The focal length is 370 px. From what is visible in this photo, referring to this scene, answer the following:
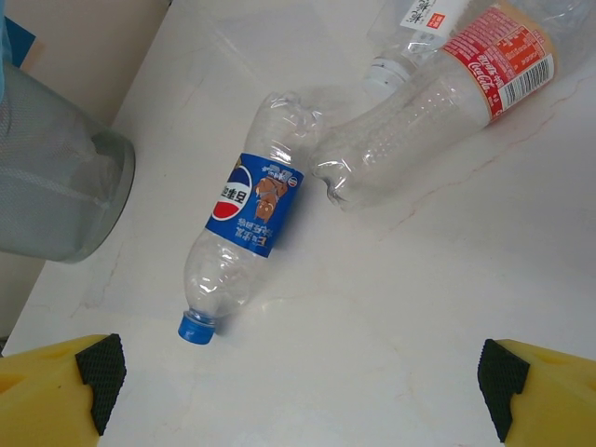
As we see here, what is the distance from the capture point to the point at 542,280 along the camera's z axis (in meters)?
0.210

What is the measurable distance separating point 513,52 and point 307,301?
0.216m

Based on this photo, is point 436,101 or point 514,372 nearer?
point 514,372

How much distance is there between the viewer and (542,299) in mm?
207

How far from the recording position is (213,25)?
53.8 centimetres

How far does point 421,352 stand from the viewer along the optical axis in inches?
9.18

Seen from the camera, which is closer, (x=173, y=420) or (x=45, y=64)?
(x=173, y=420)

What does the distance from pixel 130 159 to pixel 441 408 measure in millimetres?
490

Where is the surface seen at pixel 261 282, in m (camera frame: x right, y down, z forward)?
(-0.031, 0.052, 0.325)

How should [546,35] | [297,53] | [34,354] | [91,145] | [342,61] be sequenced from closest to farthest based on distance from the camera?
[34,354] → [546,35] → [342,61] → [297,53] → [91,145]

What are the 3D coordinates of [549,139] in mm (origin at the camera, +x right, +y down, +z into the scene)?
(164, -54, 234)

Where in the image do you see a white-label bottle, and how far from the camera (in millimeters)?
[419, 19], 265 millimeters

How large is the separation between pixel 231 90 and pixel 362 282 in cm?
30.6

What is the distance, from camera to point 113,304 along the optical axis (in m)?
0.438

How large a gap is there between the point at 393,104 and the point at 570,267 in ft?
0.472

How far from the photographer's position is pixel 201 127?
1.517 ft

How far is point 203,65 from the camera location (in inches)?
20.24

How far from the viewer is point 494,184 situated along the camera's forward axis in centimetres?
24.3
